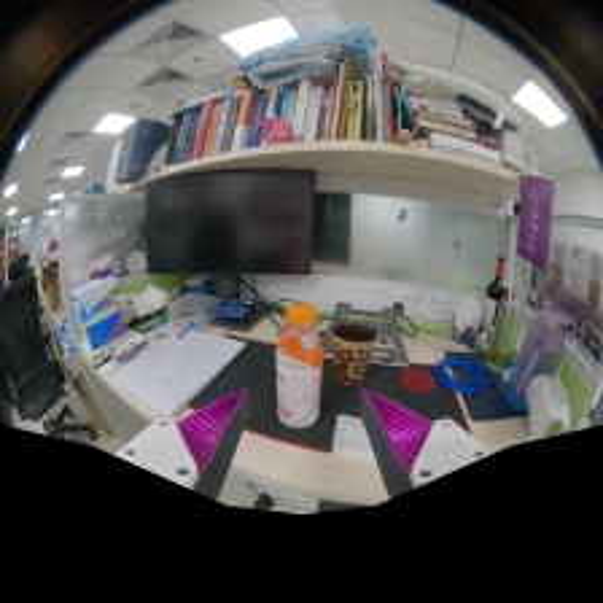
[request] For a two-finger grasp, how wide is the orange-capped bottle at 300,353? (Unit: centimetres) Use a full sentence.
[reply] The true width of the orange-capped bottle at 300,353 is 6 cm.
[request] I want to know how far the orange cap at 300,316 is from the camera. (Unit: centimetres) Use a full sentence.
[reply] From where the picture was taken, the orange cap at 300,316 is about 29 cm away.
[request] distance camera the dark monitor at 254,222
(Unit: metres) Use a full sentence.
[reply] The dark monitor at 254,222 is at a depth of 0.65 m.
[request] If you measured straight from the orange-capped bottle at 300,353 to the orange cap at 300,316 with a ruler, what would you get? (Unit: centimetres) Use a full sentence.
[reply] The distance separating the orange-capped bottle at 300,353 and the orange cap at 300,316 is roughly 5 cm.
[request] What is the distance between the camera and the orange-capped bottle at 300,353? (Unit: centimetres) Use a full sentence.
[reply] Looking through the camera, the orange-capped bottle at 300,353 is about 29 cm away.
